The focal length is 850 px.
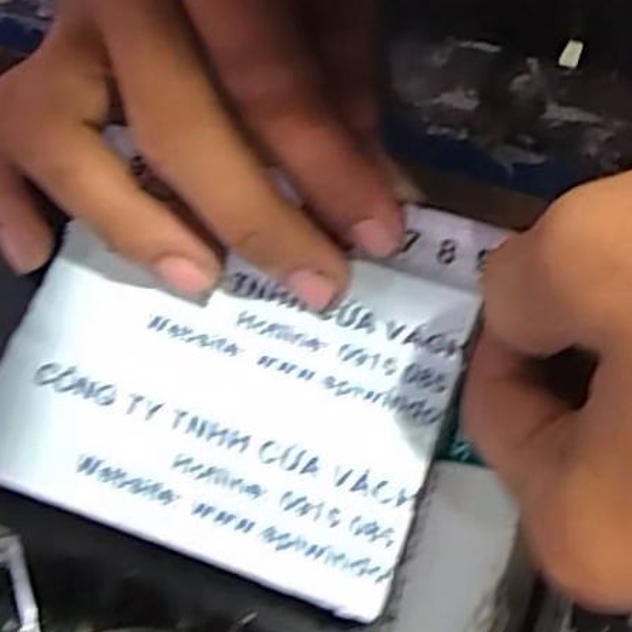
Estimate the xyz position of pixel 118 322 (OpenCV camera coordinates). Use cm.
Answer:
(-5.2, 0.2, 22.4)

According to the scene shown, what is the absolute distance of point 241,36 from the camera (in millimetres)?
201

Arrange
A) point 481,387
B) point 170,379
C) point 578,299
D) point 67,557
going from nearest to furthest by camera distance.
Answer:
1. point 578,299
2. point 481,387
3. point 170,379
4. point 67,557

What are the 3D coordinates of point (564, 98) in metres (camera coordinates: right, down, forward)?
(0.090, -0.078, 0.308)

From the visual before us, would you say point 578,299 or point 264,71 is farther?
point 264,71

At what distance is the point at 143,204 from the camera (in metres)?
0.21

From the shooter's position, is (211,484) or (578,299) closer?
(578,299)

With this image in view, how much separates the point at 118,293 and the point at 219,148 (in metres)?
0.05

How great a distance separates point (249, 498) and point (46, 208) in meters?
0.10

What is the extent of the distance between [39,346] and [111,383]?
23 mm

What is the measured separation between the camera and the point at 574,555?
148 mm

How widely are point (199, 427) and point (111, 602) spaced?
0.15m

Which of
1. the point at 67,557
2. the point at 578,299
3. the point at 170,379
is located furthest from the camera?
the point at 67,557

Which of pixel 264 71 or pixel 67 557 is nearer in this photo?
pixel 264 71

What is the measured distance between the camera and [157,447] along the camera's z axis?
0.21 metres

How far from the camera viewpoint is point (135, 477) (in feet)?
0.67

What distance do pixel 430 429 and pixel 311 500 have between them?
0.109 ft

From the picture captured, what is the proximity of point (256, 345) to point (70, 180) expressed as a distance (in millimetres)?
61

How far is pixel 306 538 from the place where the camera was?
0.646 ft

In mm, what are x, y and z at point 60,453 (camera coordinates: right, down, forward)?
(-63, 34, 209)

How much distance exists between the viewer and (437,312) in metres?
0.22

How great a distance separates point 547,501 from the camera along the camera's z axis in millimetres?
156

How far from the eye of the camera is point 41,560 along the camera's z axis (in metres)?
0.32
